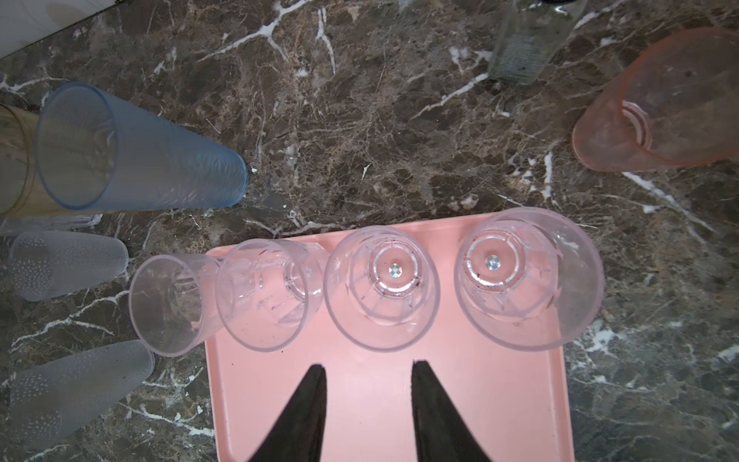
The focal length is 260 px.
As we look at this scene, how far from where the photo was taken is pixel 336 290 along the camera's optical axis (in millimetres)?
203

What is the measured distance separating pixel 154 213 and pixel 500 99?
43.4 centimetres

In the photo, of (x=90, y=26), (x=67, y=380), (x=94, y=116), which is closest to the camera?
(x=94, y=116)

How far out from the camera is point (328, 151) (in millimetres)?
286

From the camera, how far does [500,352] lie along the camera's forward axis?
0.811 feet

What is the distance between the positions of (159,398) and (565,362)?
19.27 inches

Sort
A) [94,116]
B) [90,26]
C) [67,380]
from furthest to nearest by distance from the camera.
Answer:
[90,26] > [67,380] > [94,116]

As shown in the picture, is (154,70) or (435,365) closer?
(435,365)

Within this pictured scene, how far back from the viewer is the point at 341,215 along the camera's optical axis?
11.22 inches

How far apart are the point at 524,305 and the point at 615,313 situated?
76 mm

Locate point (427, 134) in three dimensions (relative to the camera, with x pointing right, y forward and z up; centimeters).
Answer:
(5.9, 26.1, 8.8)

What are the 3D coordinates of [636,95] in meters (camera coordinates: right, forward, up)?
(0.225, 0.219, 0.106)

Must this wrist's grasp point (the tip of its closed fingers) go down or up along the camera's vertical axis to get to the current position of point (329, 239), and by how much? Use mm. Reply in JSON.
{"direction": "up", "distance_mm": 39}

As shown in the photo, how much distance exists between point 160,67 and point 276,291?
31.5 centimetres

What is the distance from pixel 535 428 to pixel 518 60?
0.305 meters

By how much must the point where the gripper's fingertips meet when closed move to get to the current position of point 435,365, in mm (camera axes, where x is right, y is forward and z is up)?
(68, 168, -79)

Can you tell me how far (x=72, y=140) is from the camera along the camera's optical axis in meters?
0.203

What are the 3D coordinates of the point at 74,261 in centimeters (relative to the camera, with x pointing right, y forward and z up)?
(-33.7, 29.6, -3.5)

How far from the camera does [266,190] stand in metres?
0.306

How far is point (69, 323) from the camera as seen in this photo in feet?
1.275

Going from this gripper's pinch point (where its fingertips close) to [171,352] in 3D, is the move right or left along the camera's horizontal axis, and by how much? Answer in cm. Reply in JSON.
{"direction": "left", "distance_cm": 17.4}

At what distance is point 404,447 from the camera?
271 mm

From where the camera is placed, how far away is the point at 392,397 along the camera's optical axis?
27.3 centimetres

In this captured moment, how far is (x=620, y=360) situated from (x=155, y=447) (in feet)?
1.831

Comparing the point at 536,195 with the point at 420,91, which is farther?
the point at 420,91

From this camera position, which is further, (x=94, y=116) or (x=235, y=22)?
(x=235, y=22)

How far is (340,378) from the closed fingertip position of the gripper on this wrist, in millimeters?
220
